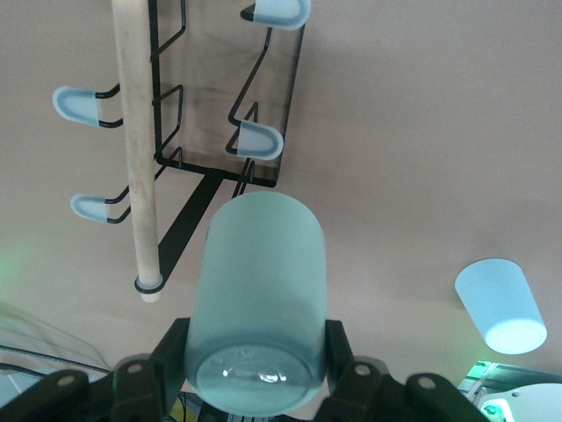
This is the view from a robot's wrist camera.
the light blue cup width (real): 68 mm
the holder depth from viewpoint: 354 mm
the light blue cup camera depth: 354 mm
